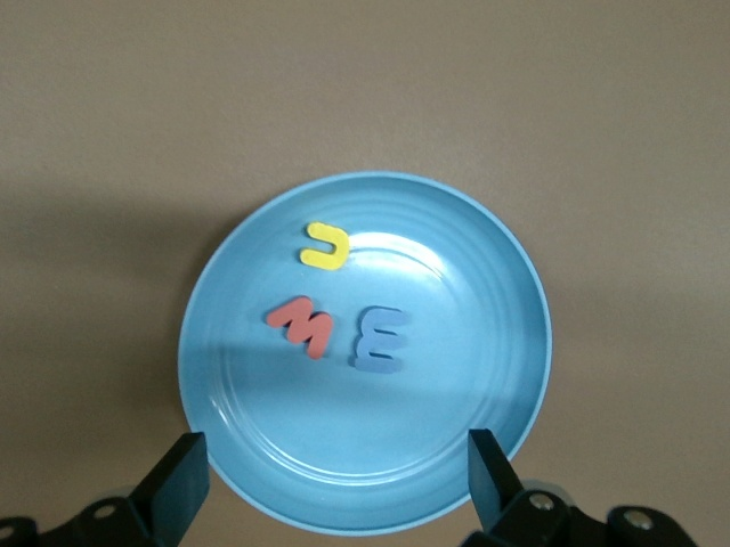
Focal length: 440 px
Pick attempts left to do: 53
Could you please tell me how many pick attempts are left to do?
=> There are 53 pick attempts left to do.
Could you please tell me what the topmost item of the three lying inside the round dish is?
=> It is a yellow letter that looks like a J or a U.
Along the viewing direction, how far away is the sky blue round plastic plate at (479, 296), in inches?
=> 9.9
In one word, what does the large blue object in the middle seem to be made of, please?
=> Plastic
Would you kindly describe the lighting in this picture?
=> Dim, with soft shadows and glare
